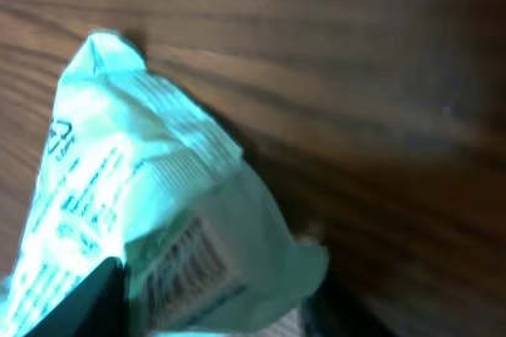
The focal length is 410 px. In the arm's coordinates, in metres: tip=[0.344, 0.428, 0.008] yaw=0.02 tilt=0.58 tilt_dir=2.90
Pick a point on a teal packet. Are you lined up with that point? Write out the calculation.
Teal packet: pixel (151, 196)
Going straight down, the gripper lands at: (224, 280)
Offset right in the picture ~ -0.010 m
Offset up in the picture ~ 0.023 m
Picture right, in the arm's axes = (cos(yaw), sin(yaw)) = (cos(0.02), sin(0.02)) = (1.000, 0.020)
Picture up, in the arm's axes = (-sin(yaw), cos(yaw)) = (-0.020, 1.000)
Move = offset right * picture right + offset up * picture up = -0.010 * (1.000, 0.020) + 0.023 * (-0.020, 1.000) = (-0.010, 0.023) m
Goal = tip + move = (0.344, 0.428) + (-0.010, 0.023) = (0.334, 0.451) m
Length of the move = sqrt((-0.010)**2 + 0.023**2) = 0.025 m
Lined up (within 0.02 m)? 0.025 >= 0.02, so no
